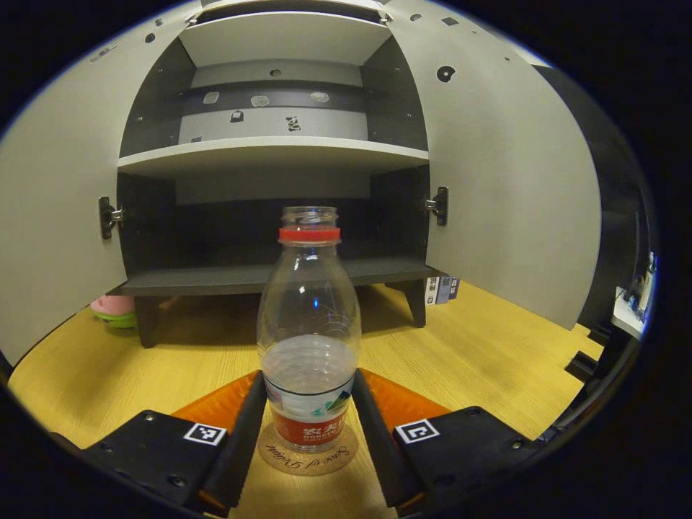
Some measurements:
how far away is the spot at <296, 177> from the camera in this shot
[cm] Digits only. 47.2
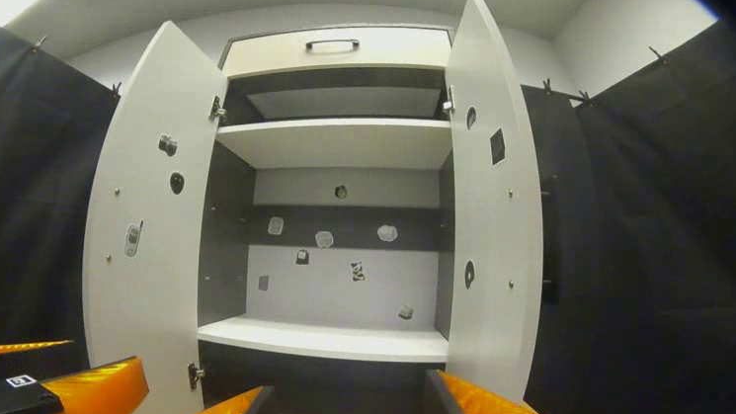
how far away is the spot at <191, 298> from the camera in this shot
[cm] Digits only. 47.1
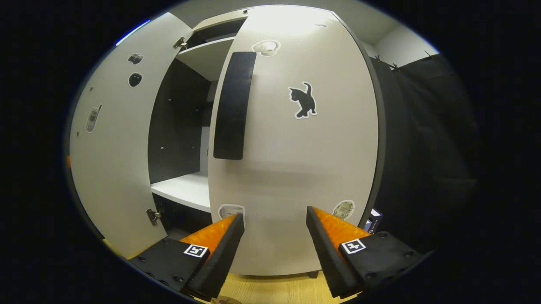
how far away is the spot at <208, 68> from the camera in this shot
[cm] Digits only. 39.5
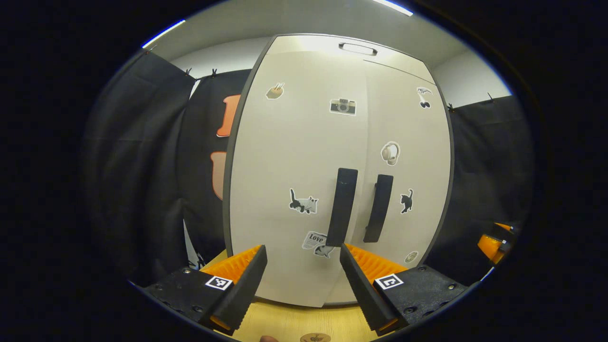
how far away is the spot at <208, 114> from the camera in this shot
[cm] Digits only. 75.2
